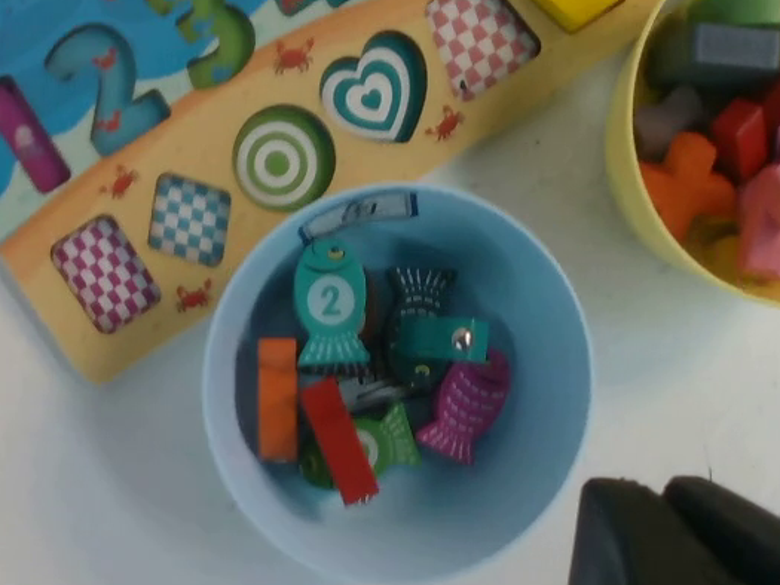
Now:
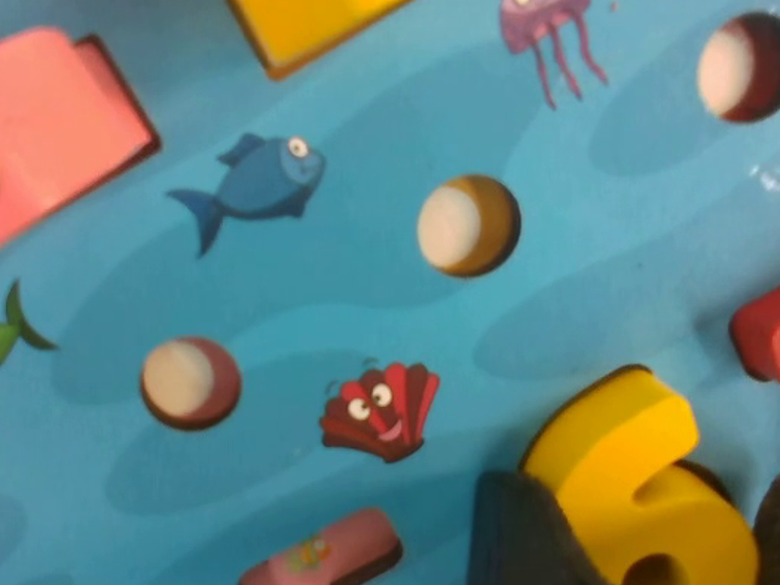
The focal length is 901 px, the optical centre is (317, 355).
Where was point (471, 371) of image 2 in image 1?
out of view
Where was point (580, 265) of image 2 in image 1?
out of view
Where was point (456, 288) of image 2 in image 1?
out of view
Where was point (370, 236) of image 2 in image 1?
out of view
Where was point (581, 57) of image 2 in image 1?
out of view
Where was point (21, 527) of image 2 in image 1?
out of view
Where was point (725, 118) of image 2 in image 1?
out of view
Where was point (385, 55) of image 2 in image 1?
out of view
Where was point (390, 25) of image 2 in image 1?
out of view
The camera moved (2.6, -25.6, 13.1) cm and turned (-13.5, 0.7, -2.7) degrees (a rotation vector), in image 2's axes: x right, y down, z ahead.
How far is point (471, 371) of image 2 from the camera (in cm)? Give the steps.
Match in image 1: out of view, so can't triangulate
Estimated depth ≈ 11.2 cm
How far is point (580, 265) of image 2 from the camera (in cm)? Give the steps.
Match in image 1: out of view, so can't triangulate
Estimated depth ≈ 10.9 cm
